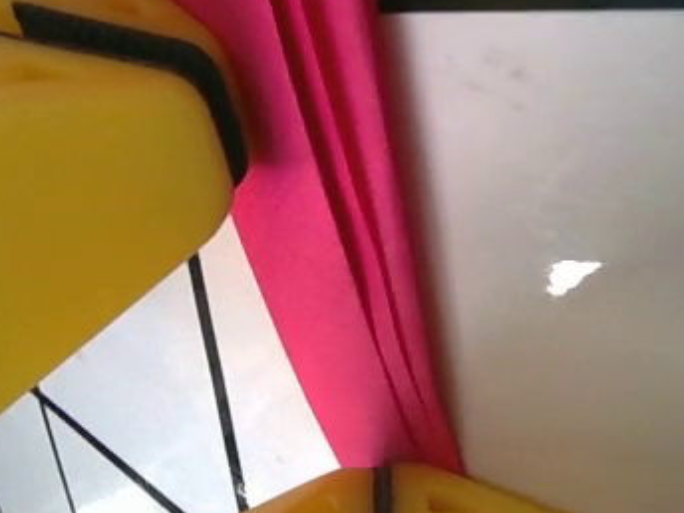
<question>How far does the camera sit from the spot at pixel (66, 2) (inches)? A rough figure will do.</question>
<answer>about 3 inches</answer>
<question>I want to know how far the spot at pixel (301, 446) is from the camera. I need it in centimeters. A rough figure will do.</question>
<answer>about 11 centimeters</answer>
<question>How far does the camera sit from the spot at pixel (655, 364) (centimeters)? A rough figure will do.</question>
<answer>about 6 centimeters</answer>
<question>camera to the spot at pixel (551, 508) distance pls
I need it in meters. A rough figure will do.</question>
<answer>about 0.08 meters</answer>
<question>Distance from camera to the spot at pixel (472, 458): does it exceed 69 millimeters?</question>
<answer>yes</answer>
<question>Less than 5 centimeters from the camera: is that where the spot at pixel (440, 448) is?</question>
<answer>no</answer>
